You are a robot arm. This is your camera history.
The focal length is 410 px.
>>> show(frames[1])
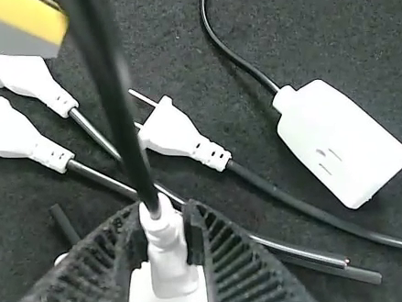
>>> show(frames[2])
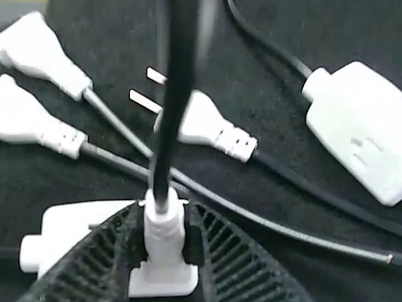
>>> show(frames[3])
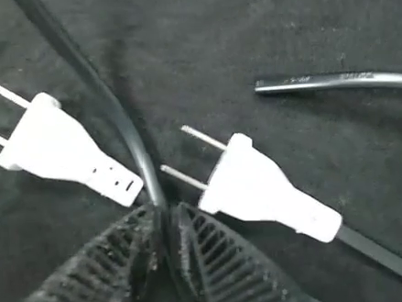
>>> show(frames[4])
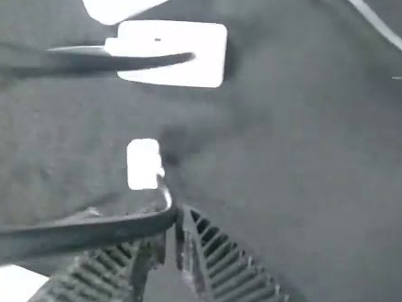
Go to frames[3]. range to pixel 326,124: 12.6 cm
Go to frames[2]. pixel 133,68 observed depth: 17.6 cm
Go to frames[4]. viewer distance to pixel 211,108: 22.1 cm
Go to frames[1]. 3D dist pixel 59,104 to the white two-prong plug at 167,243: 8.9 cm
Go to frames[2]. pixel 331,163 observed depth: 16.4 cm
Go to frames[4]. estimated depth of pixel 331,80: 21.6 cm
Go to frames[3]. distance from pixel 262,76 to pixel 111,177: 5.4 cm
